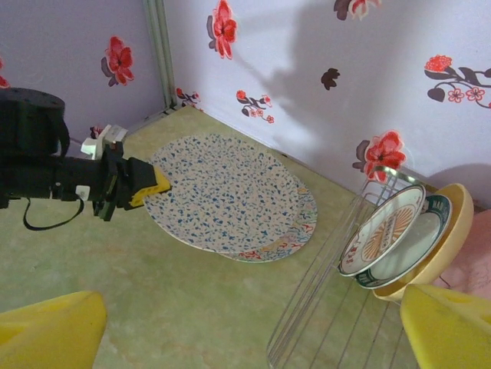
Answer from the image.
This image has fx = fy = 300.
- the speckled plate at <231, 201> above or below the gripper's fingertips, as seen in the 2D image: above
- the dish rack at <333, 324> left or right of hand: right
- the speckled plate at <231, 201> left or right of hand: left
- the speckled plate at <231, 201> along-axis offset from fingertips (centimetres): 35.0
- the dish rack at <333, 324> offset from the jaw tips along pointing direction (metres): 0.255
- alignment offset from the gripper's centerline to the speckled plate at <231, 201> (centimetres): left by 2.8; down by 15.0
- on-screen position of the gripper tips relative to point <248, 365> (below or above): above
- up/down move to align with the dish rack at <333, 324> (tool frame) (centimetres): down by 31.3
